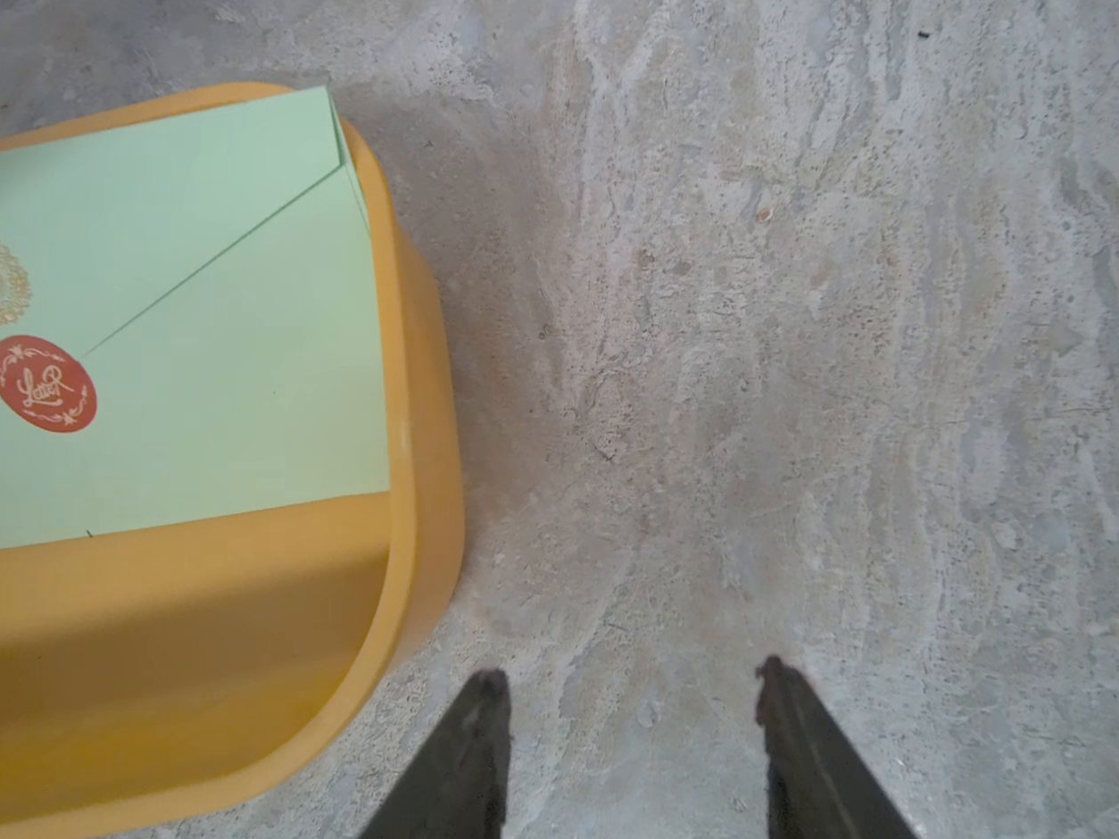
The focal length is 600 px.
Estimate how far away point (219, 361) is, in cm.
17.5
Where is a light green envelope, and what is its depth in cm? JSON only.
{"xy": [183, 232], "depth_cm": 15.8}
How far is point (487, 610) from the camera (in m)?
0.189
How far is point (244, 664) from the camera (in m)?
0.190
